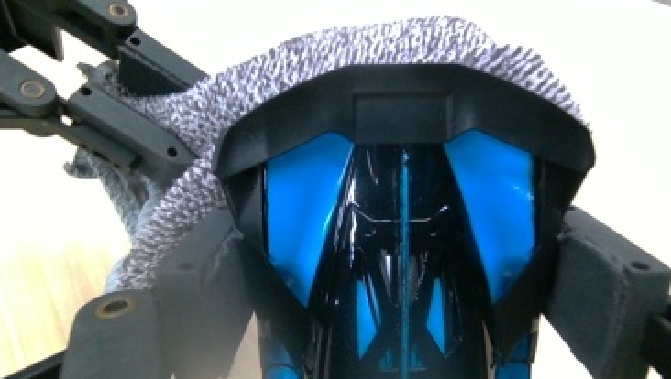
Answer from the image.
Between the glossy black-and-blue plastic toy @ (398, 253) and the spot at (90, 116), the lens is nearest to the glossy black-and-blue plastic toy @ (398, 253).
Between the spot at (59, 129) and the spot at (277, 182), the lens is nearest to the spot at (277, 182).
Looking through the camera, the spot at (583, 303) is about 2.8 inches away.
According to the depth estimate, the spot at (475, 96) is 2.6 inches from the camera.
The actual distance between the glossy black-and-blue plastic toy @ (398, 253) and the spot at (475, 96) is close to 1.3 inches.
